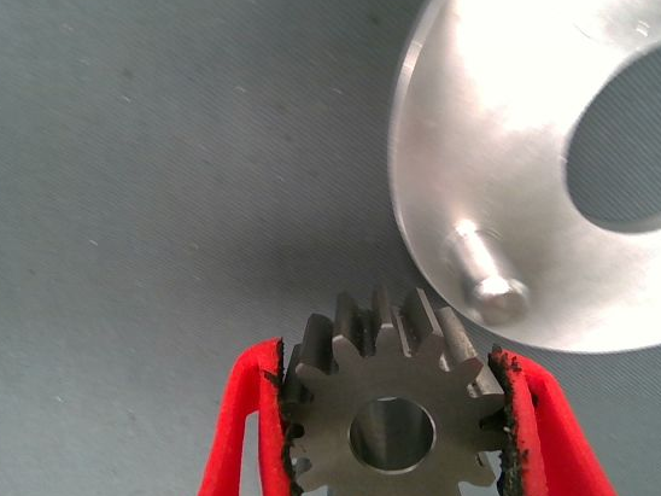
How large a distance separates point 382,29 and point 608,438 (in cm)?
18.0

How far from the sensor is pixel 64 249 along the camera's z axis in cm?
13.8

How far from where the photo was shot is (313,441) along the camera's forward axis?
85 millimetres

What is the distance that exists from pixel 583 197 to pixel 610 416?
103 mm

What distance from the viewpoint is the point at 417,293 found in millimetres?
95

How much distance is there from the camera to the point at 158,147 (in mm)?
123

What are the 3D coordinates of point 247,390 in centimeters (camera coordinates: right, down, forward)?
(-1.4, 2.5, 8.3)

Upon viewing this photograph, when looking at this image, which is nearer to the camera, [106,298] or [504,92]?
[504,92]

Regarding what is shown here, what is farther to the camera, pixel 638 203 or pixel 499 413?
pixel 638 203

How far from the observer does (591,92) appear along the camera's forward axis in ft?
0.368

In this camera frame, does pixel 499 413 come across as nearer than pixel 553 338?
Yes

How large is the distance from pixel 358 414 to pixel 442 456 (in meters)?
0.017

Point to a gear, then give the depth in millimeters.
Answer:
(393,429), 90 millimeters

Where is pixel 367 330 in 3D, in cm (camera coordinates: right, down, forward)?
(0.7, 1.5, 8.8)

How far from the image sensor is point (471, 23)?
10.4cm

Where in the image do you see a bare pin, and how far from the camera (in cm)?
(487, 279), 12.3 cm

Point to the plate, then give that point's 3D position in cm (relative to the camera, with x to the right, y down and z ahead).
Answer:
[521,130], at (4.8, -2.9, 11.6)

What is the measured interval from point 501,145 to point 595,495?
0.081m

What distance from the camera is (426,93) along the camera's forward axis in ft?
0.371

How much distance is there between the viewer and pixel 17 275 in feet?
0.467
